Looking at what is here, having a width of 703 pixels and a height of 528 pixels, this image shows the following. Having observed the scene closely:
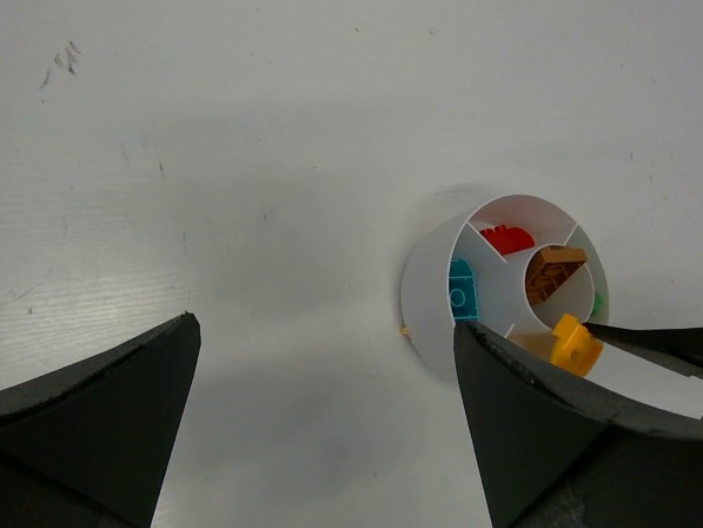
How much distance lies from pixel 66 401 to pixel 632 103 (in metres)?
0.651

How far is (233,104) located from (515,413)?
349 millimetres

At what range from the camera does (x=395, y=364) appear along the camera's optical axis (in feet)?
1.278

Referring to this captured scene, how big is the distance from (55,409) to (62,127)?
32.4 centimetres

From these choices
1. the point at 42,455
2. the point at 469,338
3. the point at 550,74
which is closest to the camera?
the point at 42,455

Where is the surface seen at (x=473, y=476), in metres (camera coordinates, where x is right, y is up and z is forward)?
(0.107, -0.185, 0.399)

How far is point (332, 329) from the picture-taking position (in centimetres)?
37.5

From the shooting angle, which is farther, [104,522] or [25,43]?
[25,43]

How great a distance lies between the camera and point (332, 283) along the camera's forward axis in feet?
1.253

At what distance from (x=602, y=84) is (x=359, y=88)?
0.313 metres

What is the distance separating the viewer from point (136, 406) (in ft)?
0.344

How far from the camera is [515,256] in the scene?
326 millimetres

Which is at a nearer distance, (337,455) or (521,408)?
(521,408)

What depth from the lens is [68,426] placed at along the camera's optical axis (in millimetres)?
79

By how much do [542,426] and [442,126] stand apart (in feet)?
1.314

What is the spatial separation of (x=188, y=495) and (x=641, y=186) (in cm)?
56.0

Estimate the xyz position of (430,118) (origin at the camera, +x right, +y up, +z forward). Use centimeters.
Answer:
(7.6, 13.9, 44.5)

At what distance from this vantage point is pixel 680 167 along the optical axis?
566 millimetres

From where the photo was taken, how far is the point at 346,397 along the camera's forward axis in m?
0.370

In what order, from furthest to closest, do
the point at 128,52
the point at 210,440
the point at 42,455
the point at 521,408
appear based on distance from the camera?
the point at 128,52 > the point at 210,440 > the point at 521,408 > the point at 42,455

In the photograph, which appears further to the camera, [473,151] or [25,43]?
[473,151]

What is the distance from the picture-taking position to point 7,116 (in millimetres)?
318

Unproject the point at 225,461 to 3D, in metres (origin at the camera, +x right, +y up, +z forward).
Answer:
(-0.092, -0.143, 0.330)
